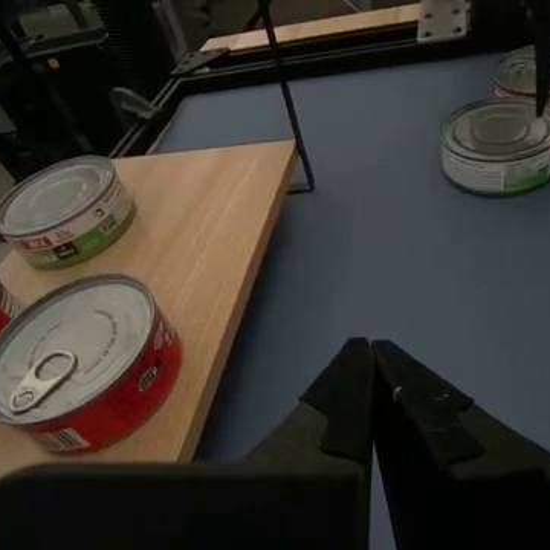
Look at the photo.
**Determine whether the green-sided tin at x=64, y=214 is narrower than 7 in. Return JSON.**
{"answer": true}

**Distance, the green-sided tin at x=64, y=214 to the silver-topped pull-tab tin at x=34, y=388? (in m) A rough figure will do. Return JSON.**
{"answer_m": 0.13}

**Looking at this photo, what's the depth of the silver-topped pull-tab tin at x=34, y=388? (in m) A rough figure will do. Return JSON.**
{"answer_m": 0.22}

